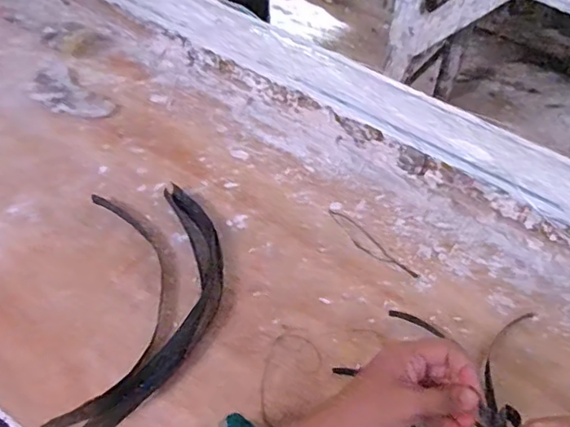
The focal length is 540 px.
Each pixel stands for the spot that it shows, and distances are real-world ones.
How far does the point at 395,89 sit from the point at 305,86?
0.12 m

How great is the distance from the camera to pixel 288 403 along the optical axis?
18.17 inches

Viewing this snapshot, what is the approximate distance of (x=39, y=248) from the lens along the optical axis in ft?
1.90

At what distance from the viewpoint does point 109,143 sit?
27.34 inches

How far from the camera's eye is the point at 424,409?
0.36 metres

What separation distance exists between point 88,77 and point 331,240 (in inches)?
16.76

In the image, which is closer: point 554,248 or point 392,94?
point 554,248

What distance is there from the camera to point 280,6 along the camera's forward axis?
2706mm

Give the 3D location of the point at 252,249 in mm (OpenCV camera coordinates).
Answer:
(-34, 39, 580)

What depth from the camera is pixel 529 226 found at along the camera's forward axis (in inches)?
24.00

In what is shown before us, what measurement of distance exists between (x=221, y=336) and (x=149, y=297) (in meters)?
0.08

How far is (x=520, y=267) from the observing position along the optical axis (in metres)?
0.58

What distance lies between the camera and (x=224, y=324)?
51.2cm

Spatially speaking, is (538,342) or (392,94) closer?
(538,342)

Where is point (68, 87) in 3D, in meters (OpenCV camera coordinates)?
(-0.284, -0.165, 0.752)

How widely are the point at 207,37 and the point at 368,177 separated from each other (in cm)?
30.3

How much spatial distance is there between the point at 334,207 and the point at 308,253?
7.8 centimetres

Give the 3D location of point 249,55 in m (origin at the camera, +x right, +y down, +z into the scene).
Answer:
(-0.045, -0.209, 0.741)

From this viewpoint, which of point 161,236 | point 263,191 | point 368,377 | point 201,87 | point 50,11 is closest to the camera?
point 368,377

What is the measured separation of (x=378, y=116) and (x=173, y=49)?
0.34 meters

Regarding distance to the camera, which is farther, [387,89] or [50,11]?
[50,11]

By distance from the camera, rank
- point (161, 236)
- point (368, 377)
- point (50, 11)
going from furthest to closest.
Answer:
point (50, 11), point (161, 236), point (368, 377)

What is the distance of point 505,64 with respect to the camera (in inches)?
89.86
